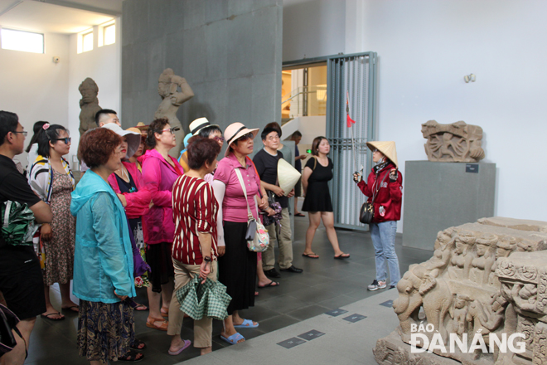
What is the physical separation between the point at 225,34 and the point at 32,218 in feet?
19.5

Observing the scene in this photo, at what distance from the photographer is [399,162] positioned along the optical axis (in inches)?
303

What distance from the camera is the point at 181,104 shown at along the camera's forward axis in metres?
7.91

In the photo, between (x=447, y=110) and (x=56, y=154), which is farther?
(x=447, y=110)

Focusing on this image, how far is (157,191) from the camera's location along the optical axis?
11.4 feet

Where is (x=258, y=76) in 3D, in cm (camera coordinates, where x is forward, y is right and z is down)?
(700, -24, -169)

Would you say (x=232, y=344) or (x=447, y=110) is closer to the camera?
(x=232, y=344)

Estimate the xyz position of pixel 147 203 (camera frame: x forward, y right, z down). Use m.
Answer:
(3.32, -0.96, 0.16)

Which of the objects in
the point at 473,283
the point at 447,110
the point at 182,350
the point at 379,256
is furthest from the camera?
the point at 447,110

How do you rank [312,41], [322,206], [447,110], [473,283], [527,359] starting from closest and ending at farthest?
[527,359], [473,283], [322,206], [447,110], [312,41]

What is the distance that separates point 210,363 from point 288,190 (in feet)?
8.29

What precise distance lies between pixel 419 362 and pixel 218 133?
2554 mm

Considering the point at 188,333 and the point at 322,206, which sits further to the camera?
the point at 322,206

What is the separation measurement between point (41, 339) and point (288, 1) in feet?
27.1

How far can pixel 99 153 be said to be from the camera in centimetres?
240

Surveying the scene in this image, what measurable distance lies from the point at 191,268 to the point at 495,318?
1823 mm

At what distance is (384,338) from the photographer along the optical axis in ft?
9.09

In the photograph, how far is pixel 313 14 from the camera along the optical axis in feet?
29.6

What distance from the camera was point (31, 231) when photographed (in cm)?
254

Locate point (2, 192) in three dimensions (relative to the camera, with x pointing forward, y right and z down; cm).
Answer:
(247, -153, 6)

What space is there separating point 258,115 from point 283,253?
254 cm

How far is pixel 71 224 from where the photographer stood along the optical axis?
369 centimetres

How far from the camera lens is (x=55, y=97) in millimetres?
14055
